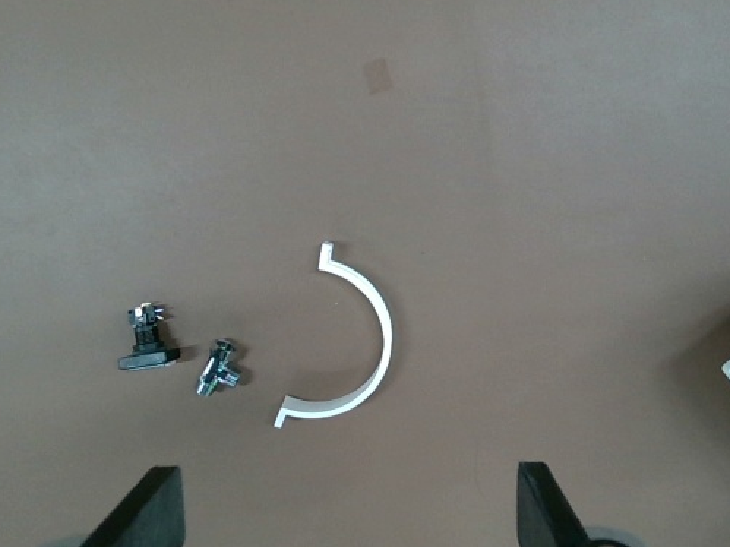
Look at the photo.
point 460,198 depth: 55 centimeters.
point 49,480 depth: 64 centimeters.
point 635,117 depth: 52 centimeters.
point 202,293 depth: 59 centimeters.
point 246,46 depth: 54 centimeters.
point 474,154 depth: 54 centimeters.
